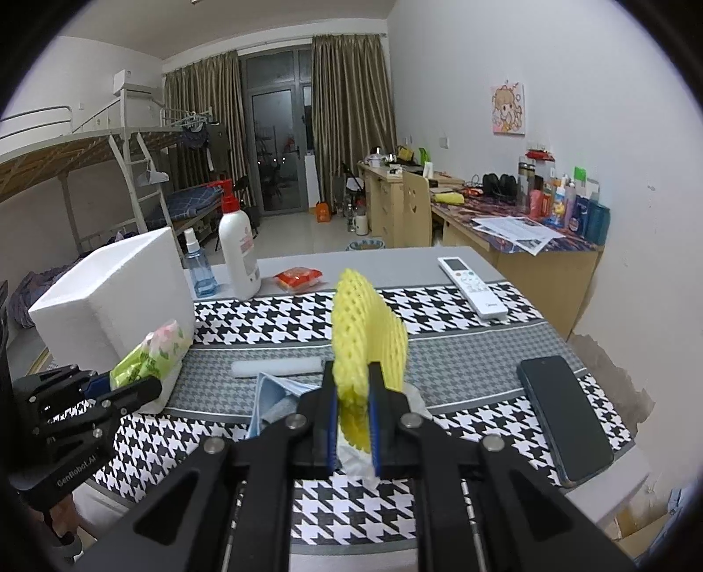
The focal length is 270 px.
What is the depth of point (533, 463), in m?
0.171
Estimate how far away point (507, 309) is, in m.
0.347
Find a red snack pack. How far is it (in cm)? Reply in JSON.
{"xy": [298, 279], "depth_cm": 43.4}
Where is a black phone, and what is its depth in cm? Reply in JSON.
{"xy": [550, 386], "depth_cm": 22.6}
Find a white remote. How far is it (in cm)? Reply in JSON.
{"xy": [487, 304], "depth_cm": 35.8}
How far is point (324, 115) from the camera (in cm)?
302.4
